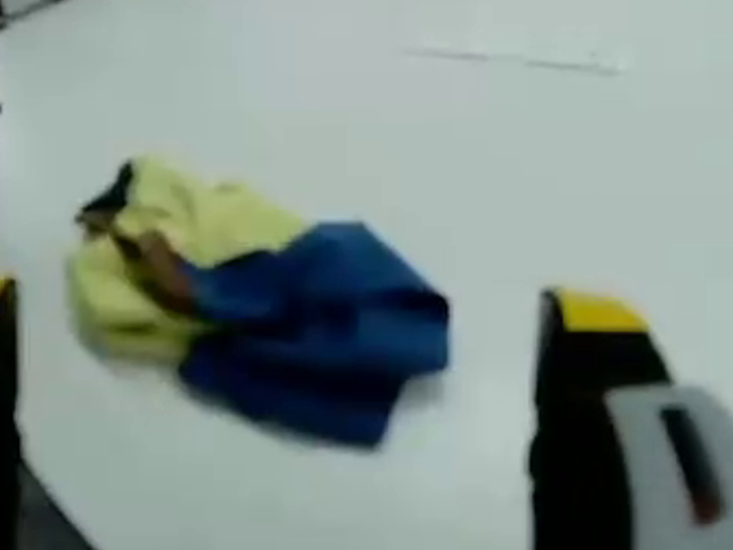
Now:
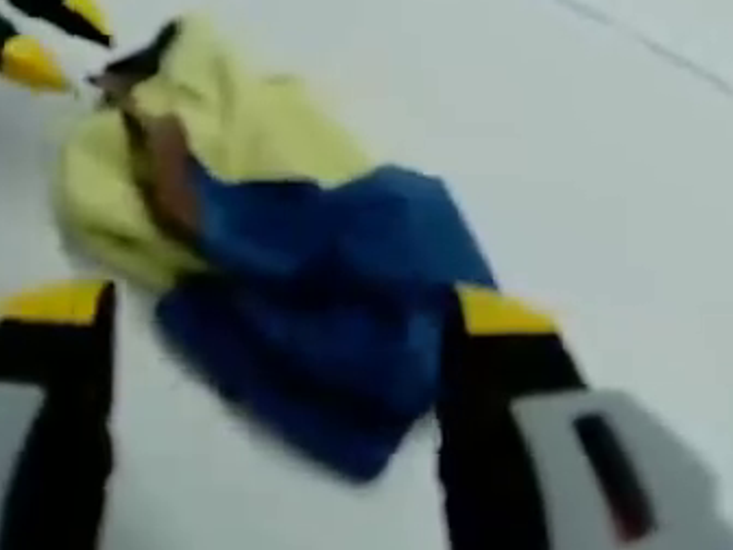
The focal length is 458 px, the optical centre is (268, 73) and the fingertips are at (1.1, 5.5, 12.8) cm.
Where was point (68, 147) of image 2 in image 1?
[76, 272]
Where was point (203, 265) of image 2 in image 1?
[206, 326]
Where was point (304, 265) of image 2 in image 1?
[276, 303]
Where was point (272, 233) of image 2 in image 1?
[248, 289]
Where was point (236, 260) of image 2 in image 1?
[228, 315]
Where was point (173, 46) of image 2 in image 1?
[134, 182]
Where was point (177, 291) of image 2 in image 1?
[192, 352]
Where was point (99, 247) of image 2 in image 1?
[118, 340]
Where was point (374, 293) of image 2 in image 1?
[329, 307]
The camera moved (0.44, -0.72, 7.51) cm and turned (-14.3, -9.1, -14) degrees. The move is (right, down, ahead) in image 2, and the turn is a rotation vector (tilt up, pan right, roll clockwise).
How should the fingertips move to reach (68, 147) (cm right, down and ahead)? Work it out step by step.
Same point in image 1: (76, 272)
Lens distortion: too large to triangulate
Depth by eye ≈ 21.7 cm
Right of the camera ≈ -10.2 cm
Down from the camera ≈ 3.8 cm
Offset = (right, down, depth) - fingertips = (-10.2, 3.8, 21.7) - (1.1, 5.5, 12.8) = (-11.3, -1.7, 8.9) cm
Is that point where the fingertips would close? no
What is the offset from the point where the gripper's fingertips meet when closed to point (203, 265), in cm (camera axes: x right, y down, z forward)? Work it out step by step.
Same point in image 1: (206, 326)
Lens distortion: too large to triangulate
Depth by eye ≈ 17.6 cm
Right of the camera ≈ -2.7 cm
Down from the camera ≈ 7.9 cm
Offset = (right, down, depth) - fingertips = (-2.7, 7.9, 17.6) - (1.1, 5.5, 12.8) = (-3.8, 2.4, 4.8) cm
Is that point where the fingertips would close? no
